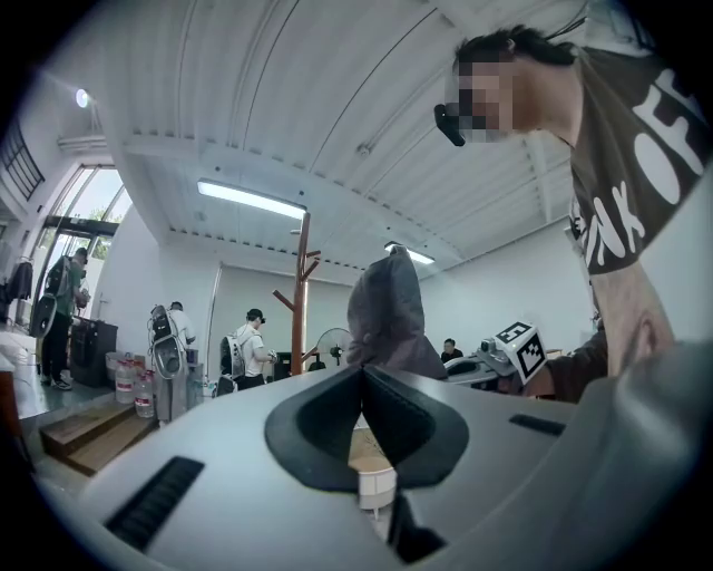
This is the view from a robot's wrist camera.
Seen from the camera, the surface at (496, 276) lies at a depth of 2.89 meters.
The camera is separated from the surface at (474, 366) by 0.24 meters.
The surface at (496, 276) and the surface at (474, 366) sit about 3.74 meters from each other.
